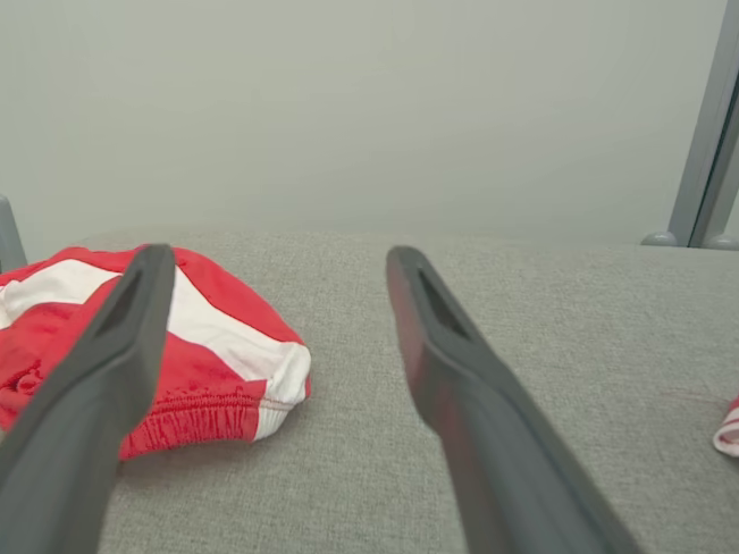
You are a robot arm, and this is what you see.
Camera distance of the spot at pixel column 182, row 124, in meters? It's roughly 0.714 meters from the lens.
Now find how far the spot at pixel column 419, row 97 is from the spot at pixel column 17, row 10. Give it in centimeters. 54.3 centimeters or so.
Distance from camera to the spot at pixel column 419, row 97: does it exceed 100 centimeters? No
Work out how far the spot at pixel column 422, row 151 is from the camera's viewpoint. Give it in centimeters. 69.9 centimeters from the camera.
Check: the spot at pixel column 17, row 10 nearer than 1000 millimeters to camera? Yes
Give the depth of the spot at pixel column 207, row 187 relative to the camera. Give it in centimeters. The camera is 76.1 centimeters from the spot at pixel column 207, row 187.
